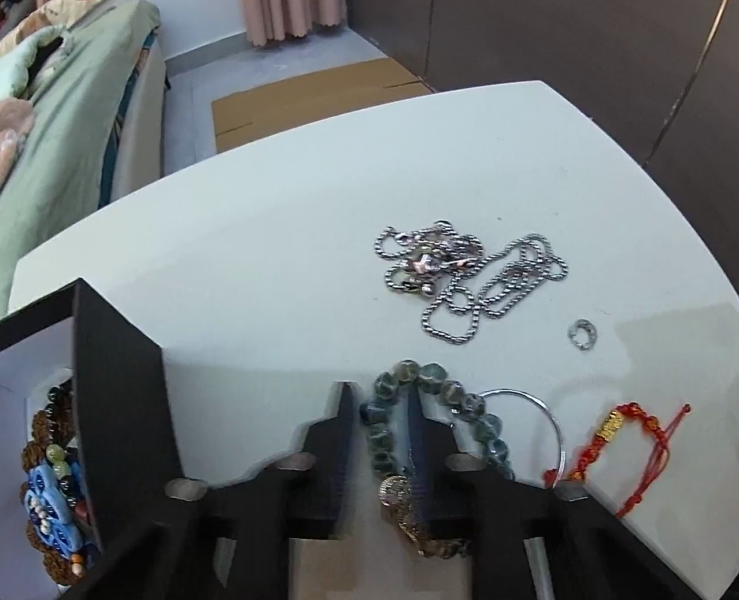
range to the spot at (196, 261) = 0.154 m
the spot at (403, 559) depth value = 0.097 m
the spot at (316, 13) observed depth = 1.121 m
distant one of the spot at (675, 351), the spot at (665, 446) = the spot at (675, 351)
the spot at (377, 394) z-depth = 0.124 m
the spot at (292, 351) camera range = 0.134 m
